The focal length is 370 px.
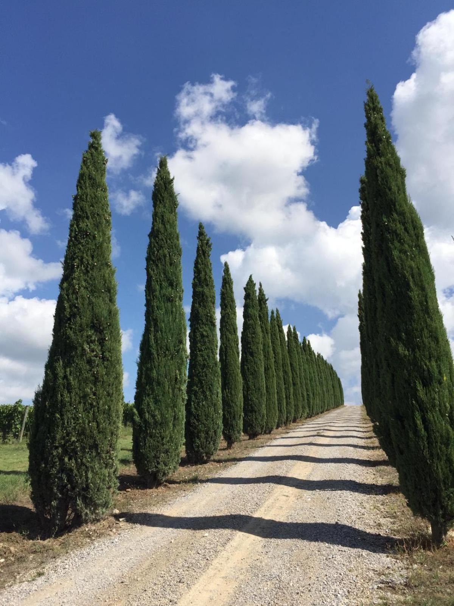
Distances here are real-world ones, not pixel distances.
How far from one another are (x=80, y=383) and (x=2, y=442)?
68.2 ft

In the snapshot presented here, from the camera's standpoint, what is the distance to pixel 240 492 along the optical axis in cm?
834

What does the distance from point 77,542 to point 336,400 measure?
6758 centimetres

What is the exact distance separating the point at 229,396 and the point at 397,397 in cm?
1183

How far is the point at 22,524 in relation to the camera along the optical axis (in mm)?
6523

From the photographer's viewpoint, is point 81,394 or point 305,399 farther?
point 305,399

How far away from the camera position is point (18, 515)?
688 centimetres

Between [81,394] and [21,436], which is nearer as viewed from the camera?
[81,394]

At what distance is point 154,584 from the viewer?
167 inches

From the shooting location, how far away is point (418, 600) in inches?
142

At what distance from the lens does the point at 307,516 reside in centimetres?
650

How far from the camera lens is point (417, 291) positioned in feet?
18.1

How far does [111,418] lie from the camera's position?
690 centimetres

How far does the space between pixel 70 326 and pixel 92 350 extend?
24.3 inches

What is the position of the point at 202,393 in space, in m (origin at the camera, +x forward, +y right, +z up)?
(13.06, -0.85, -3.22)

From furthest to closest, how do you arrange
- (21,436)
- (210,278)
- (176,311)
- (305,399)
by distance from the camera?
(305,399)
(21,436)
(210,278)
(176,311)

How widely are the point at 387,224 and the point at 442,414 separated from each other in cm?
300

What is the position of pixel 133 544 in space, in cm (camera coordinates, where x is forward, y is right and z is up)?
(559, -142, -366)

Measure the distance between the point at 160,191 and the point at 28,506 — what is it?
882 cm

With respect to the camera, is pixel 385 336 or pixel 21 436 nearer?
pixel 385 336

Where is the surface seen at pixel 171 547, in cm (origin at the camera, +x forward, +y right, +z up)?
(534, -81, -354)

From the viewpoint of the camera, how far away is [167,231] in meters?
11.1

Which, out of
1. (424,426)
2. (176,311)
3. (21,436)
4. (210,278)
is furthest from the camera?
(21,436)
